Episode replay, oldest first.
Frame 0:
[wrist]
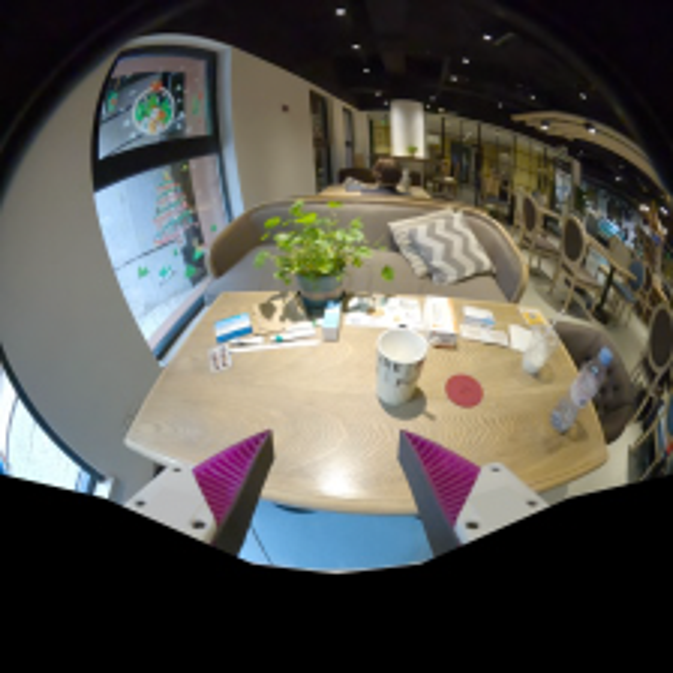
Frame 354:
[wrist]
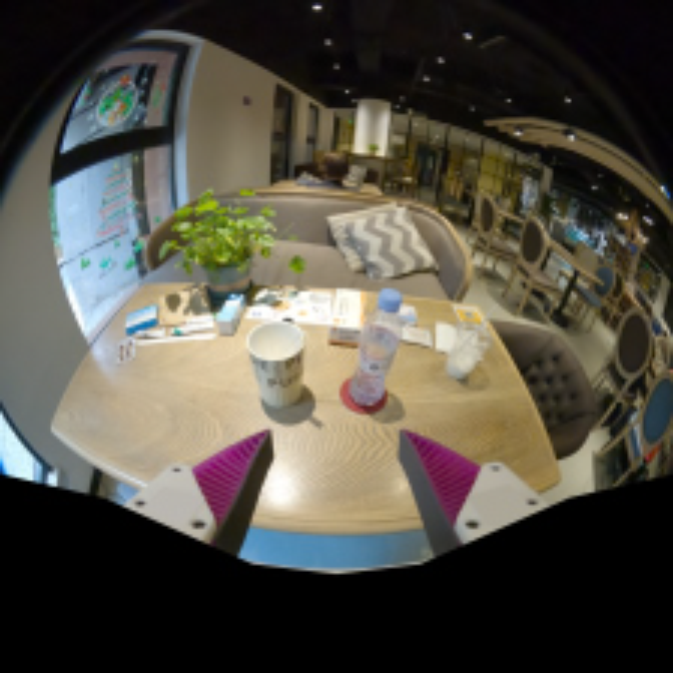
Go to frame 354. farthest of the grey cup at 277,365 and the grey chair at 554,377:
the grey chair
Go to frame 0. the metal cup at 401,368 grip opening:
78 mm
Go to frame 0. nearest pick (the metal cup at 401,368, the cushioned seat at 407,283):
the metal cup
